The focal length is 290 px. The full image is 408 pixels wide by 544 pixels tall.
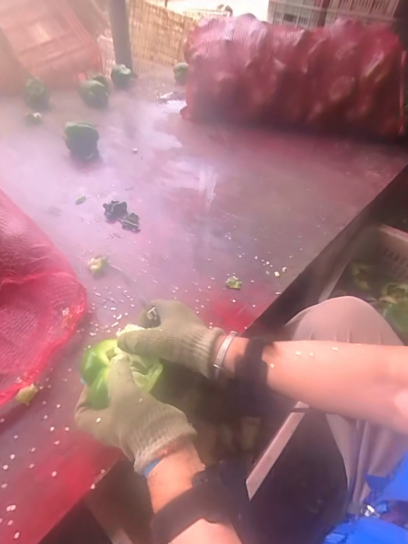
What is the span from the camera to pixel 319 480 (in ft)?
2.006

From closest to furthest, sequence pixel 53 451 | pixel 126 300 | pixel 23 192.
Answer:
pixel 53 451 → pixel 126 300 → pixel 23 192

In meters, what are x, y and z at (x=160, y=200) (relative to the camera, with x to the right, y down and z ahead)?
(-0.101, -0.164, 0.669)

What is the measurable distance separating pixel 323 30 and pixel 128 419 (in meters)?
0.936

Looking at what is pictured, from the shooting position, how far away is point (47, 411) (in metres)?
0.366

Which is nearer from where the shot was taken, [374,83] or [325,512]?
[325,512]

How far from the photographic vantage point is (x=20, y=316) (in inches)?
17.77

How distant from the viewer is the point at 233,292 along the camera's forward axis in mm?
499

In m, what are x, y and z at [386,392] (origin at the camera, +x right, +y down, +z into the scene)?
(0.165, 0.109, 0.264)

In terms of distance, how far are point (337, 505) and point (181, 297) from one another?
53.3 cm

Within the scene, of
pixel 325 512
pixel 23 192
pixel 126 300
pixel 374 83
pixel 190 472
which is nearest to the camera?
pixel 190 472

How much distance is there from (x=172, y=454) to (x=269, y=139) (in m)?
0.809

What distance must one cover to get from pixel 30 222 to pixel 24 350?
0.772 ft

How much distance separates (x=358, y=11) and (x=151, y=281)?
1299mm

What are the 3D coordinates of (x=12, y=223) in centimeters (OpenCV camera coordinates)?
(-31.9, -8.0, 48.6)

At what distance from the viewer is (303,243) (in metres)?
0.579

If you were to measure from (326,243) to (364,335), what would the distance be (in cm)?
25.8

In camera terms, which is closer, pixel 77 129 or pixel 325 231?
pixel 325 231

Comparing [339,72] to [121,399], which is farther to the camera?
[339,72]

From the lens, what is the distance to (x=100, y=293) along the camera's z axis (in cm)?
49.0

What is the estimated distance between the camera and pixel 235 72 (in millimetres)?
832

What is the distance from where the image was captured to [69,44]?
1.117 m

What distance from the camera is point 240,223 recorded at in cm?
61.8
